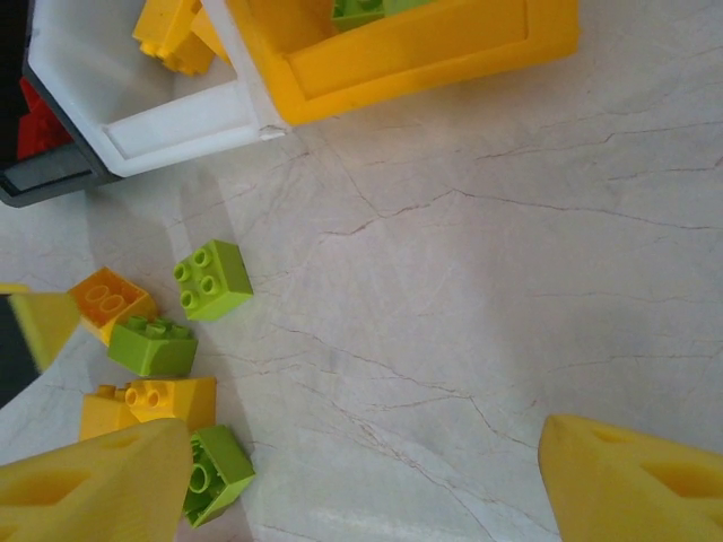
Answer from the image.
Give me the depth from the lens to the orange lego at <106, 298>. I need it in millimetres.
Around 254 millimetres.
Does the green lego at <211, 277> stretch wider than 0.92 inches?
Yes.
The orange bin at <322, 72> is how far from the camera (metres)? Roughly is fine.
Around 0.18 metres.
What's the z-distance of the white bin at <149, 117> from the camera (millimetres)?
Around 224 millimetres.
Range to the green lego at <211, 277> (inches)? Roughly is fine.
Around 9 inches.
